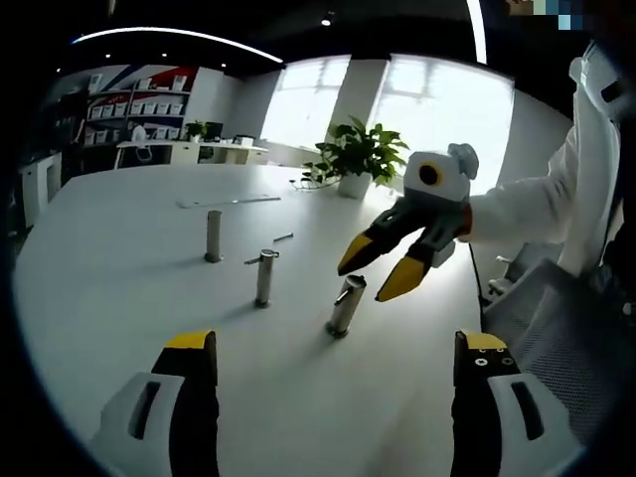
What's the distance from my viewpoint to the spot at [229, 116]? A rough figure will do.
4451mm
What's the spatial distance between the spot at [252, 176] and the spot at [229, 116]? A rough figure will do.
5377mm
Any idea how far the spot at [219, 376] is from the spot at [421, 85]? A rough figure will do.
3060mm
